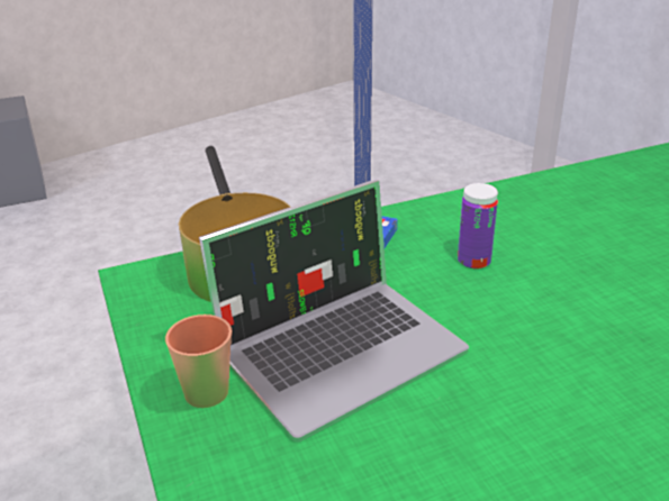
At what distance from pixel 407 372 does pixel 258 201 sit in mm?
459

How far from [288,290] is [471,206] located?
1.172 feet

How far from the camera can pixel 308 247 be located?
1111 millimetres

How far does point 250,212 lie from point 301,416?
48.0 cm

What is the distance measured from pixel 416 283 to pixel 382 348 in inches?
8.03

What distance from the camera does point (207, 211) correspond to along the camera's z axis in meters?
1.302

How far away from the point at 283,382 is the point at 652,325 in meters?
0.602

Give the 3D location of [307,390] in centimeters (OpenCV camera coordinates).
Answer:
(-3.8, 19.8, 101.2)

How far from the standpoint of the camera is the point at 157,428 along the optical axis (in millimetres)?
973

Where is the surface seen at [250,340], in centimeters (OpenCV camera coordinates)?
(-13.0, 14.0, 110.5)

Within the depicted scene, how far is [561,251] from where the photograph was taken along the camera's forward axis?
1.337m

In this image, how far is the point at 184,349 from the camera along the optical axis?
3.332ft

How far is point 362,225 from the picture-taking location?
1.160 meters

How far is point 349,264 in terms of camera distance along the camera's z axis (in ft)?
3.839

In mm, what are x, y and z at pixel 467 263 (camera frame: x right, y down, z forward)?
(241, 23, 1284)

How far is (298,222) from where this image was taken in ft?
3.561

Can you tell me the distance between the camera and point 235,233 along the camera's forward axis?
1.028 meters

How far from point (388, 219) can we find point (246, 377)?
0.496 meters
